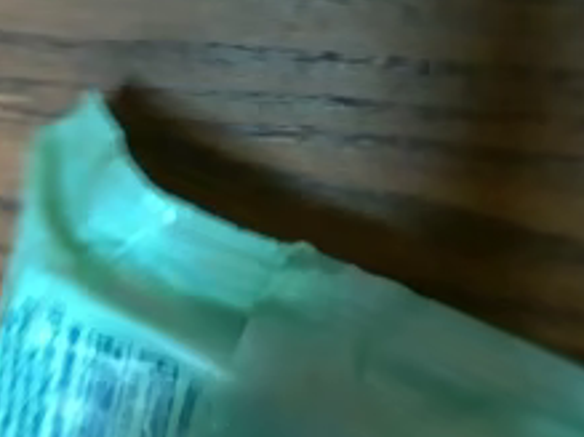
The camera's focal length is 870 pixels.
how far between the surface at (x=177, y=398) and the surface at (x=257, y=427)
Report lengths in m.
0.009 m

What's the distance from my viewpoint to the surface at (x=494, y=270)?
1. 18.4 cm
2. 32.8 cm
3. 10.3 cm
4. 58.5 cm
3

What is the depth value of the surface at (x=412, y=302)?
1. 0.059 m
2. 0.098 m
2

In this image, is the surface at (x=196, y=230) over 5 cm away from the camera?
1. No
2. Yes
2

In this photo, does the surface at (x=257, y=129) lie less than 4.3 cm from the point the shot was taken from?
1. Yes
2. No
2

